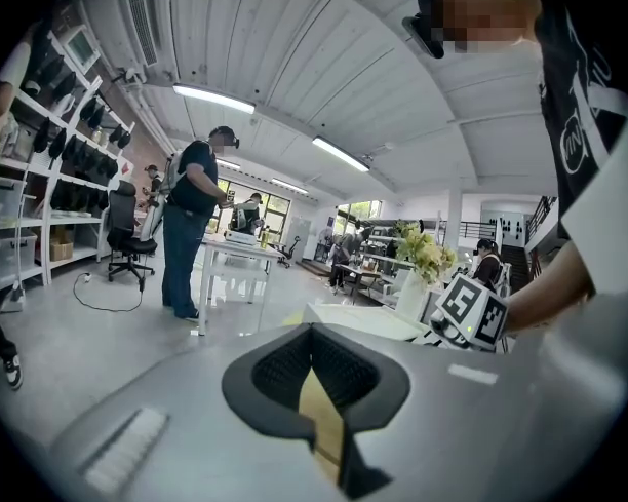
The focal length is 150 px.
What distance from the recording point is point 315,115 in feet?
6.708

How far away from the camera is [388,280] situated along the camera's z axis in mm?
3024

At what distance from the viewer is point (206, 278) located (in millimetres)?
1013

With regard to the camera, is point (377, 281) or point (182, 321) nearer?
point (182, 321)

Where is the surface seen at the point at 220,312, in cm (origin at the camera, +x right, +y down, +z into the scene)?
(-105.4, 70.1, 151.5)

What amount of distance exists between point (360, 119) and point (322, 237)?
3941 mm

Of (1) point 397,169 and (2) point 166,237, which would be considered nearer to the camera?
(2) point 166,237

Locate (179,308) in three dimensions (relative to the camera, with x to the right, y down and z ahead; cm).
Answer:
(-121.9, 53.0, 108.4)

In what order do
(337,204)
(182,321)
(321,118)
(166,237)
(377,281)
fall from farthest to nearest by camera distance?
(337,204) > (377,281) > (321,118) > (182,321) > (166,237)

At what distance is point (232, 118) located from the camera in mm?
2256

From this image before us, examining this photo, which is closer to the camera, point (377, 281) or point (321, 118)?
point (321, 118)

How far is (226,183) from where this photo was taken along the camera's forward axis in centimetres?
456.6

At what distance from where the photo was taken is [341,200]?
5.288 metres

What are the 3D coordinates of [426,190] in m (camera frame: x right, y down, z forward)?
(2.632, -1.405, 3.018)

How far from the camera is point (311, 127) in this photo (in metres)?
2.354

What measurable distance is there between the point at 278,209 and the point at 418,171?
4.158 m

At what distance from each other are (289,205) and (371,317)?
5287 mm

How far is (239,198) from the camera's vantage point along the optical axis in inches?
195.52

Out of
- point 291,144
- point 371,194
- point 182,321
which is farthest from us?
point 371,194

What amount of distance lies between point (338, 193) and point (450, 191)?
134.40 inches

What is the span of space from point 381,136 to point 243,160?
12.523ft

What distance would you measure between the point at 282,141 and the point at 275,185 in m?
2.123

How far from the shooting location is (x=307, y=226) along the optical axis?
18.189 ft
